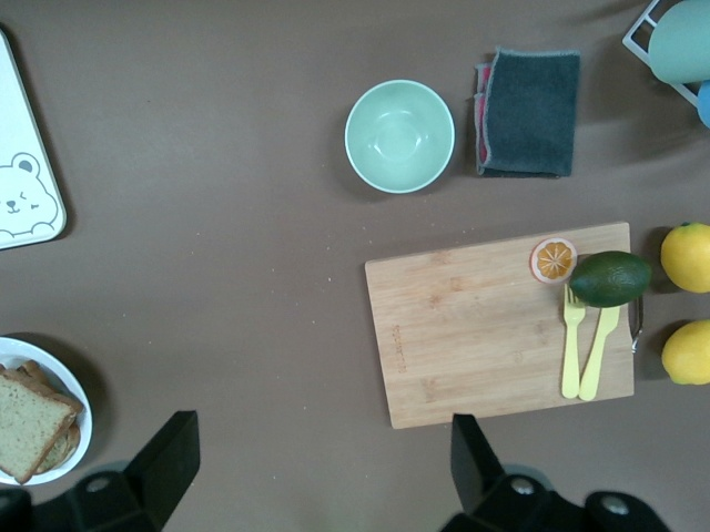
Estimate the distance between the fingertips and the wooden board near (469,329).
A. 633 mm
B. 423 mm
B
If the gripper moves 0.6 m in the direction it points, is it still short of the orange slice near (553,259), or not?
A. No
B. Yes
A
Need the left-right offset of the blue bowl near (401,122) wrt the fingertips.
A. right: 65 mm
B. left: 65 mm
A
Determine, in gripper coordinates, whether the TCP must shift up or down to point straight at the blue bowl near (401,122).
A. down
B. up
B
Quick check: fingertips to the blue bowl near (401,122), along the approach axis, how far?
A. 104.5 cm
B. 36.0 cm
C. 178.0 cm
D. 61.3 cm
B
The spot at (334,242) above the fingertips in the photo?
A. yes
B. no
A
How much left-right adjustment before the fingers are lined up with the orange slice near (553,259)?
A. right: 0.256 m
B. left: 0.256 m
A
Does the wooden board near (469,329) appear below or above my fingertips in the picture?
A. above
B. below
A
